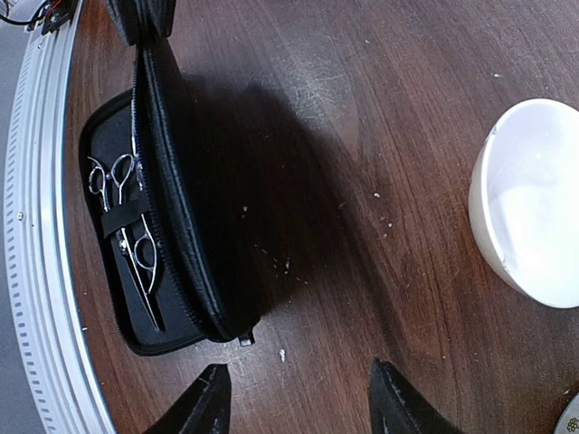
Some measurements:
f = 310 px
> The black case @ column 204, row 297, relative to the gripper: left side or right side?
left
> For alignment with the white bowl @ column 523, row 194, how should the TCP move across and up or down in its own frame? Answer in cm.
15.8 cm to the right, 3.1 cm up
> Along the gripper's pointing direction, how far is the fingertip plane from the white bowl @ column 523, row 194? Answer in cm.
~10.2 cm
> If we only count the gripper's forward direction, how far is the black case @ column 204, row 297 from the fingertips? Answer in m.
~0.023 m
